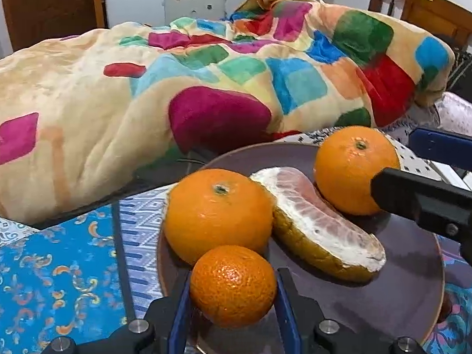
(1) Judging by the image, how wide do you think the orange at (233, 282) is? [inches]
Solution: 1.4 in
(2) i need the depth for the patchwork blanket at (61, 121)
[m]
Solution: 0.323 m
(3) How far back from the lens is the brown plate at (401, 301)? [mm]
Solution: 138 mm
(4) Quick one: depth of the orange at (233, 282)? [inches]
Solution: 3.8 in
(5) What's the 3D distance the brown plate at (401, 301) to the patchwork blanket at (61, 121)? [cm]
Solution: 45.1 cm
